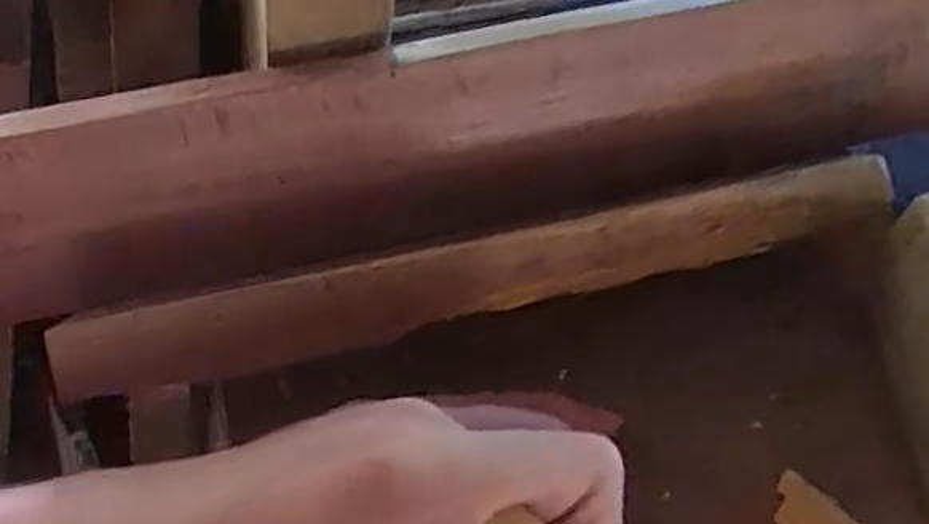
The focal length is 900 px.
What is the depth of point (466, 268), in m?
0.244
